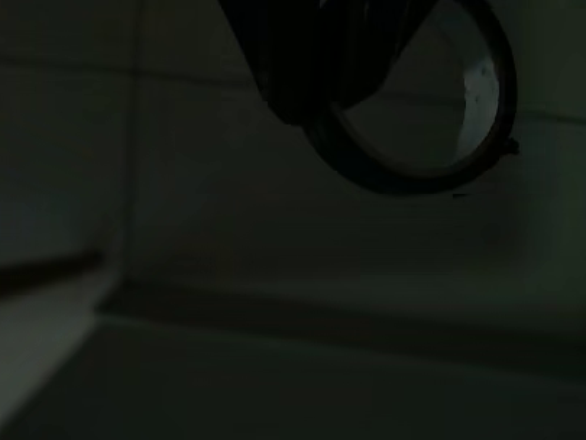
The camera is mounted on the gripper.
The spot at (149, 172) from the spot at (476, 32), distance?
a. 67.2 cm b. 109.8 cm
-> a. 67.2 cm
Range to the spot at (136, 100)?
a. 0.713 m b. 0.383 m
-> a. 0.713 m
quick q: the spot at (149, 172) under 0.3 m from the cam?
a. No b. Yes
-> a. No
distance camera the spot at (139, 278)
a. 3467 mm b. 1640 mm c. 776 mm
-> c. 776 mm
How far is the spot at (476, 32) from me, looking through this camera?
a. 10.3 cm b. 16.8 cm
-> a. 10.3 cm
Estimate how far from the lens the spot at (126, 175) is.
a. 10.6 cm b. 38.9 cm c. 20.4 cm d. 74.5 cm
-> d. 74.5 cm
